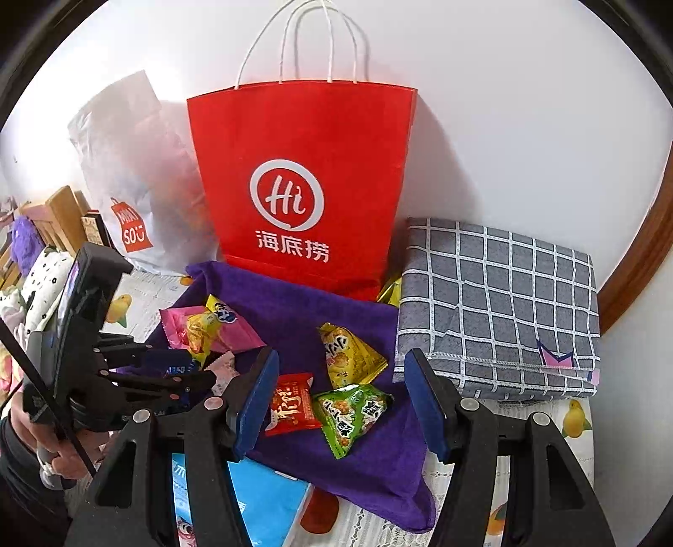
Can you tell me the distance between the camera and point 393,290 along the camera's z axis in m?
0.324

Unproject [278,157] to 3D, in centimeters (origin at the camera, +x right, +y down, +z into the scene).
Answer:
(-5.9, -12.0, 21.6)

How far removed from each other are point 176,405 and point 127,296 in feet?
1.046

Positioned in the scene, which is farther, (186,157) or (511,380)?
(186,157)

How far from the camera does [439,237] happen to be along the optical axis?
330mm

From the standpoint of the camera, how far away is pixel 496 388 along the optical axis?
0.223 metres

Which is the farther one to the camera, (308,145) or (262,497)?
(308,145)

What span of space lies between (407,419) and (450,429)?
0.194 meters

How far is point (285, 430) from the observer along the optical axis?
0.694 feet

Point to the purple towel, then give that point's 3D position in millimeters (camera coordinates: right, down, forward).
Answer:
(295, 320), at (-59, 42, 319)

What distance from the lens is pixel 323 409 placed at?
0.232m

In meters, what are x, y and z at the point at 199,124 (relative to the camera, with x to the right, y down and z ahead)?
(-0.147, -0.167, 0.199)

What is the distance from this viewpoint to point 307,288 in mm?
319

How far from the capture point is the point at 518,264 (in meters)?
0.305

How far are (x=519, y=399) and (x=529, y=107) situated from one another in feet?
1.172

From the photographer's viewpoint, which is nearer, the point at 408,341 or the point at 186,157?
the point at 408,341

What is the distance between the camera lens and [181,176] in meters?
0.277

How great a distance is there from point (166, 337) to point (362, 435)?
25.3 centimetres
